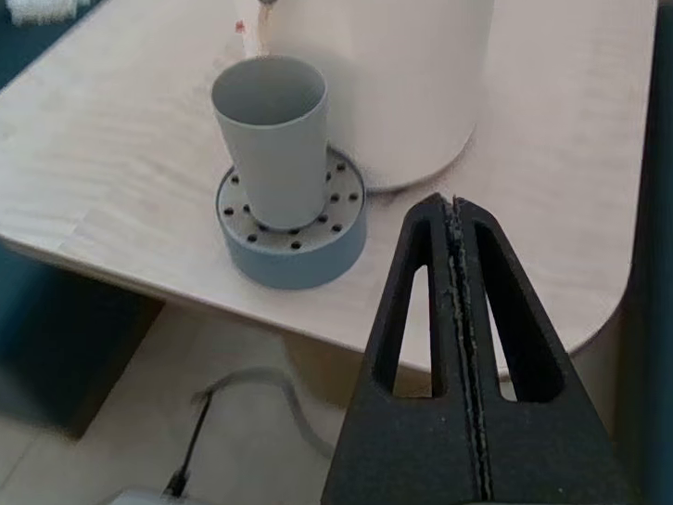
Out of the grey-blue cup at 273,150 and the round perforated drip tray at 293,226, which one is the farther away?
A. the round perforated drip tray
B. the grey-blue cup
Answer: A.
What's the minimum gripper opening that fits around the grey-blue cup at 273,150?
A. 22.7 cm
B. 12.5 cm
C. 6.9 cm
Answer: C.
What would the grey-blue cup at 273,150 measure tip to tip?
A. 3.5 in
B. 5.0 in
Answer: B.
